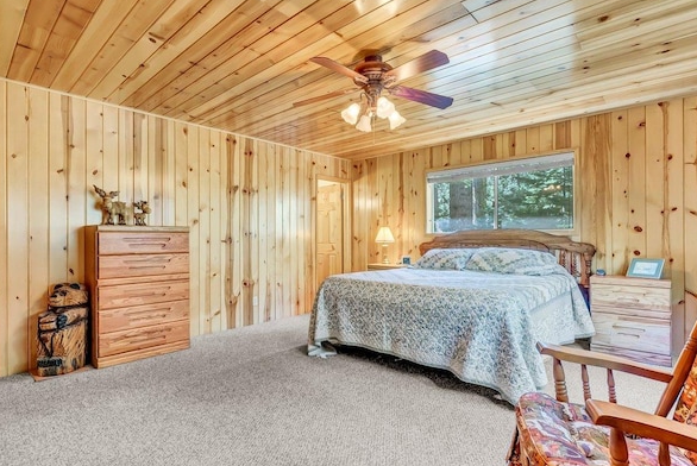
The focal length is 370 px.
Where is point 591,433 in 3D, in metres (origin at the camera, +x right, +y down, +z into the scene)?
(0.82, 0.68, 1.26)

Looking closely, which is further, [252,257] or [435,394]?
[252,257]

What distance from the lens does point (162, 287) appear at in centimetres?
331

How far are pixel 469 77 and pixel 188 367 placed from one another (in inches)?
126

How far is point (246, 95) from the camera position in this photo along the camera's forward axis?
10.4 feet

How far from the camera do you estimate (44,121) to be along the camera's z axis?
3.01 metres

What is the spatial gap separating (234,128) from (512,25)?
9.88 ft

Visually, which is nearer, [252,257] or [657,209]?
[657,209]

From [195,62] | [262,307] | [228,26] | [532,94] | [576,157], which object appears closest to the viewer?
[228,26]

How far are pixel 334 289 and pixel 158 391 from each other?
156cm

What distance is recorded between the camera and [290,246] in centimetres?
499

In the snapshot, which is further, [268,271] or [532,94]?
[268,271]

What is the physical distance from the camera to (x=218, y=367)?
2.93 meters

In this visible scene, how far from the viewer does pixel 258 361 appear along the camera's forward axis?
122 inches

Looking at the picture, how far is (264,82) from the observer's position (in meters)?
2.90

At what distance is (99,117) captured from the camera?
3.31 meters

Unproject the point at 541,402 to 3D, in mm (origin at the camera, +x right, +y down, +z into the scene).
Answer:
(734, 646, 1415)

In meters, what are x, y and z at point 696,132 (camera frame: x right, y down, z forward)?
(3.02, -0.87, 3.30)

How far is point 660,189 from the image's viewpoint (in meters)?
3.46

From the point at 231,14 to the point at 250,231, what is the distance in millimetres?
2823

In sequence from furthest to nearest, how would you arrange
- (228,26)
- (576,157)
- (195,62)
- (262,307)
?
(262,307)
(576,157)
(195,62)
(228,26)

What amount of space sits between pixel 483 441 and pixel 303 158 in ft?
13.5

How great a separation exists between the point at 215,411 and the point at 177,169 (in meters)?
2.63
